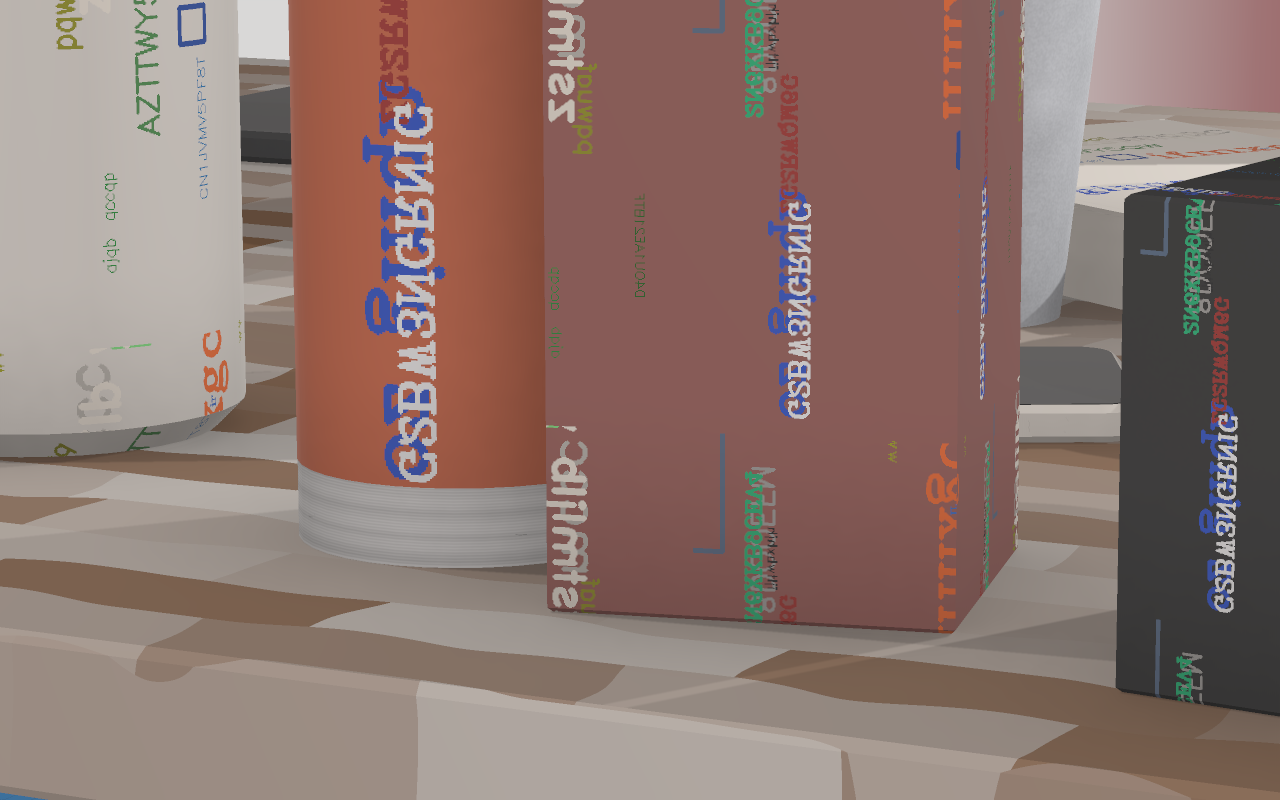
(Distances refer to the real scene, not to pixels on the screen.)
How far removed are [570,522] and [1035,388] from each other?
7.71 inches

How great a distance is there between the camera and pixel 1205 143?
118.5 cm

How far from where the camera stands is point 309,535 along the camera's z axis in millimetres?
790

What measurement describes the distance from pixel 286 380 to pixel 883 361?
0.275 meters

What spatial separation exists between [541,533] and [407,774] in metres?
0.092

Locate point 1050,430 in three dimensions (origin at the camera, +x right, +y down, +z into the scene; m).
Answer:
(0.087, 0.006, 0.884)

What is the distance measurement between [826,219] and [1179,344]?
0.075 metres

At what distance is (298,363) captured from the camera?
78.9cm

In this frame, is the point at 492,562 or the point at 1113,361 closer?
the point at 492,562

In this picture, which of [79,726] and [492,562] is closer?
[79,726]

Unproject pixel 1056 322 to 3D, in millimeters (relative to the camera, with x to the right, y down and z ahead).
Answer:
(103, -19, 1034)

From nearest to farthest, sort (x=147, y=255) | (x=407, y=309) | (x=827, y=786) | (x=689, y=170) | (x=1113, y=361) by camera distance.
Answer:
(x=827, y=786), (x=689, y=170), (x=407, y=309), (x=147, y=255), (x=1113, y=361)

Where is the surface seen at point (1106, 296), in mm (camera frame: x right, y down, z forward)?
(118, -26, 1058)

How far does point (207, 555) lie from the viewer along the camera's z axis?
0.783 metres

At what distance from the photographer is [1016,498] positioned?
78.0 centimetres

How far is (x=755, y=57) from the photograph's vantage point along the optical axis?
27.97 inches

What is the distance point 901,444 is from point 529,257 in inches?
3.43

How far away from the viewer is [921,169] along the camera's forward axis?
0.707m

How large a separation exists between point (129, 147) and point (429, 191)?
12.5 cm

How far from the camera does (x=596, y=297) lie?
2.379ft

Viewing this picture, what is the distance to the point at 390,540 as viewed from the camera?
77.4 cm

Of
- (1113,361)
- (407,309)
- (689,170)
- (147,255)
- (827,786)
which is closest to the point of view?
(827,786)
